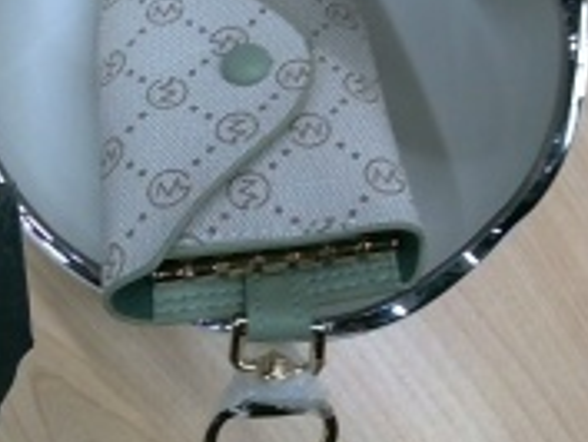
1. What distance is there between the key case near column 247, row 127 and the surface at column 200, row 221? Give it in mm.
21 millimeters
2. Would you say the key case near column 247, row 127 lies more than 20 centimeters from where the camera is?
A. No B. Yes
A
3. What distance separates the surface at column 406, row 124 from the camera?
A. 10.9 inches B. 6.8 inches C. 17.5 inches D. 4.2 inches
B
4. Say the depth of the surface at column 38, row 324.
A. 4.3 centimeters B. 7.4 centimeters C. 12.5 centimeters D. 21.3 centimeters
D
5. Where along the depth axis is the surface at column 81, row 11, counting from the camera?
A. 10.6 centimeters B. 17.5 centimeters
B
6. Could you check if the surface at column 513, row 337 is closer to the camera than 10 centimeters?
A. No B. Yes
A
